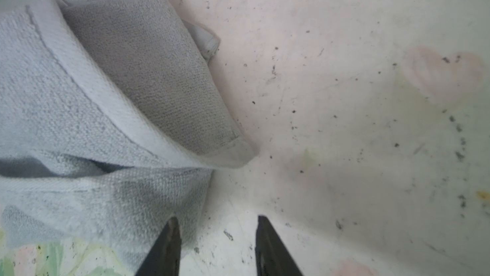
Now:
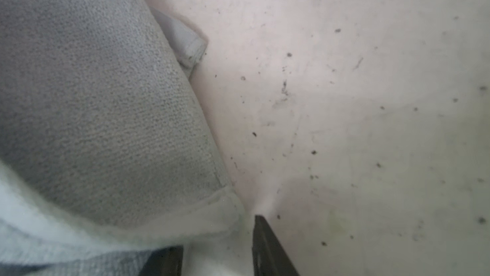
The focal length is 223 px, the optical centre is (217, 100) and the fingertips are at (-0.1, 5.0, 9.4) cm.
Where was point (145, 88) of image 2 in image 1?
[182, 67]
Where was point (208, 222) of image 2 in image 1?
[230, 159]
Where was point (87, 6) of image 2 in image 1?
[142, 15]
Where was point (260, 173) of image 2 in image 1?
[258, 128]
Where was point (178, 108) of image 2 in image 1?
[204, 80]
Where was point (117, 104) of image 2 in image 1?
[165, 77]
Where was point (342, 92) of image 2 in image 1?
[311, 71]
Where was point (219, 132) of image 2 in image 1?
[229, 102]
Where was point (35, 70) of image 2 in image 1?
[114, 54]
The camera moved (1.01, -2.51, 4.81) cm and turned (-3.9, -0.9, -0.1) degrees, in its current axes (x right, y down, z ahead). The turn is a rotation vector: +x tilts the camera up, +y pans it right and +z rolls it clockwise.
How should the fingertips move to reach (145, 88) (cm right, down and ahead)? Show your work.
Match in image 1: (182, 67)
Lens distortion: small
Corrected for the turn = (182, 67) rotated by (3.9, 0.9, 0.1) degrees = (185, 51)
Parallax in x = 185 - 145 = 40 px
Pixels from centre = 185 - 217 = -32 px
Depth = (focal length * move right - pixels from centre * move ahead) / parallax = (223 * 1.01 - (-32) * 4.81) / 40 = (225.23 - (-153.92)) / 40 = 379.15 / 40 = 9.5 cm
Right of the camera = (x - centre x) * depth / focal length = (145 - 217) * 9.5 / 223 = -3.1 cm
Down from the camera = (y - centre y) * depth / focal length = (88 - 100) * 9.5 / 223 = -0.5 cm
From the fingertips = (right, down, depth) - fingertips = (-3.1, -0.5, 9.5) - (-0.1, 5.0, 9.4) = (-3.0, -5.5, 0.1) cm
Would the fingertips close on that exact spot? no
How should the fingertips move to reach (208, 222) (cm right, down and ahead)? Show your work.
Match in image 1: (230, 159)
Lens distortion: small
Corrected for the turn = (230, 159) rotated by (3.9, 0.9, 0.1) degrees = (233, 143)
Parallax in y = 143 - 222 = -79 px
Pixels from centre = 143 - 100 = 43 px
Depth = (focal length * move down - pixels from centre * move ahead) / parallax = (223 * (-2.51) - 43 * 4.81) / (-79) = (-559.73 - 206.83) / (-79) = -766.56 / (-79) = 9.7 cm
Right of the camera ~ -0.4 cm
Down from the camera ~ 4.9 cm
From the fingertips = (right, down, depth) - fingertips = (-0.4, 4.9, 9.7) - (-0.1, 5.0, 9.4) = (-0.3, -0.1, 0.3) cm
Would the fingertips close on that exact spot? yes
